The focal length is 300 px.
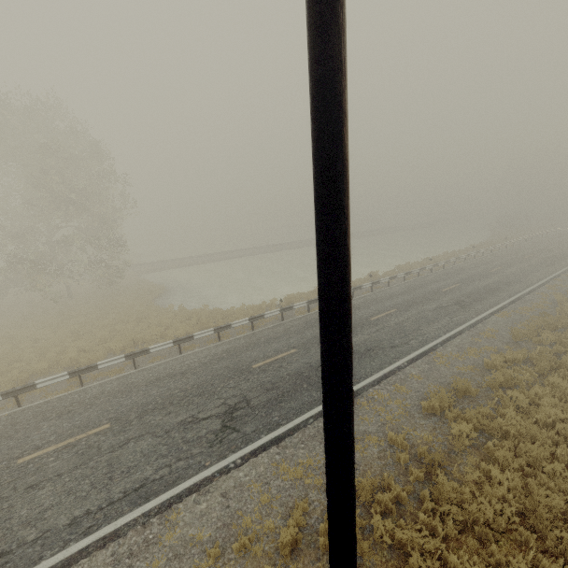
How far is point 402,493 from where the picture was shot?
6.36 m

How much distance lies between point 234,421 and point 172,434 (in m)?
1.83

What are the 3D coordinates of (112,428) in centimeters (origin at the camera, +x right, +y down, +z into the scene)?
(-530, 447, 921)

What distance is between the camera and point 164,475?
24.4 ft

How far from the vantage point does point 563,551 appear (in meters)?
5.44

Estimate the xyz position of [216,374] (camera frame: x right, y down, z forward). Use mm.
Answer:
(-2710, 3619, 11917)

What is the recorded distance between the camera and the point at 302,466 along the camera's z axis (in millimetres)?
7599

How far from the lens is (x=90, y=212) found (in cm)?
2642

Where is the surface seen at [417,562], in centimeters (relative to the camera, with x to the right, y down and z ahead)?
(228, 479, 509)

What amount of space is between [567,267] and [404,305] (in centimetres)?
1687

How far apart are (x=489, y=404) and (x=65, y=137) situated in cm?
3114

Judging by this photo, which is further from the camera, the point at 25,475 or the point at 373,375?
the point at 373,375

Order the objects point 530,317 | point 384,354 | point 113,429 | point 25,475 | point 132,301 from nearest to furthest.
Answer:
point 25,475
point 113,429
point 384,354
point 530,317
point 132,301

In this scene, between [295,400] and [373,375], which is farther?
[373,375]

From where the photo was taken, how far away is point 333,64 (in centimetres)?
179

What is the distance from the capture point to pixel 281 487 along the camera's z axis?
708cm

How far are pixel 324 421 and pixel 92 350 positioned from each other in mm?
17248

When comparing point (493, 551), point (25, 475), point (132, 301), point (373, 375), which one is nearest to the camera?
point (493, 551)

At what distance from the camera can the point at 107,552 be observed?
5924 millimetres

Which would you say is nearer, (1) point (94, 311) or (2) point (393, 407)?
(2) point (393, 407)

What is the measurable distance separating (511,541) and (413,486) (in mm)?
1832
